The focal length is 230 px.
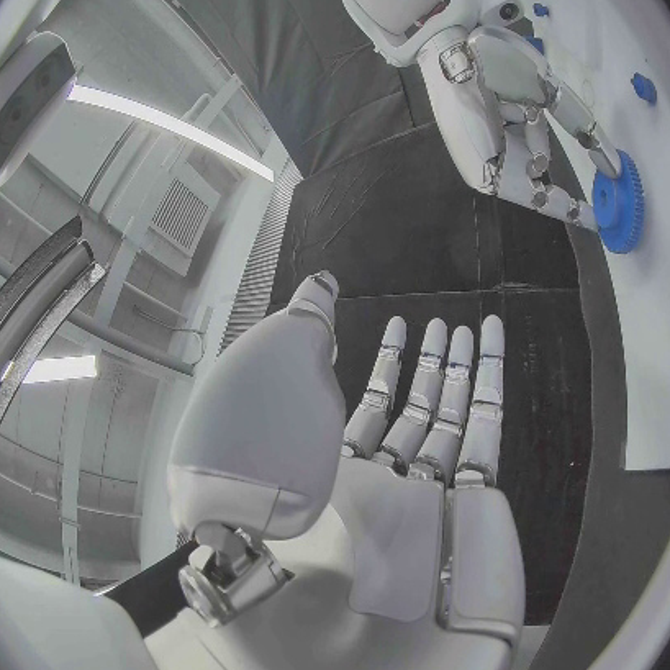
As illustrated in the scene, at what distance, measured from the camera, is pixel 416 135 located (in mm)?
927

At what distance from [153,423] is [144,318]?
2.830ft

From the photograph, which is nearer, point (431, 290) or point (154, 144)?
point (431, 290)

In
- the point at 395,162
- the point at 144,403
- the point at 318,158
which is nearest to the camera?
the point at 395,162

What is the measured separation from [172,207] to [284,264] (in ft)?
4.87

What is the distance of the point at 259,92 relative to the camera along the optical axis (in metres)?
0.95

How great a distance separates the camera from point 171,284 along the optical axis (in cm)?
194.1

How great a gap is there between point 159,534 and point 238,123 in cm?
340.9

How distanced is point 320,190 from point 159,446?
7.129 feet

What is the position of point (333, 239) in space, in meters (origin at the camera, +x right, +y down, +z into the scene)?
(-0.007, -0.388, 1.093)

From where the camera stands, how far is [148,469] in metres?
1.58

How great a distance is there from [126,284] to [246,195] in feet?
4.63

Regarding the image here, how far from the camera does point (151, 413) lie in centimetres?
178.4

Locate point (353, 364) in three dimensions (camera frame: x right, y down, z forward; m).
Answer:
(0.068, 0.088, 0.832)

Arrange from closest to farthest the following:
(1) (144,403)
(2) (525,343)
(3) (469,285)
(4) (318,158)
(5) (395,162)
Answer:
(2) (525,343), (3) (469,285), (5) (395,162), (4) (318,158), (1) (144,403)

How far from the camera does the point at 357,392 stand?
2.548 ft

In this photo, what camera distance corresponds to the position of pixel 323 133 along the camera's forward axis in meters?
1.17

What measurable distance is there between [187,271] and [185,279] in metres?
0.14

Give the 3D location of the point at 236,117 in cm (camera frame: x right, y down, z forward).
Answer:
(-111.9, -201.5, 193.6)

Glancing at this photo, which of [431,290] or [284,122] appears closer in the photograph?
[431,290]

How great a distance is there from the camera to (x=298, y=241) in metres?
1.28

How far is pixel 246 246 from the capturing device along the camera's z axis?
1735 mm

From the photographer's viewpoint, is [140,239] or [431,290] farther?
[140,239]
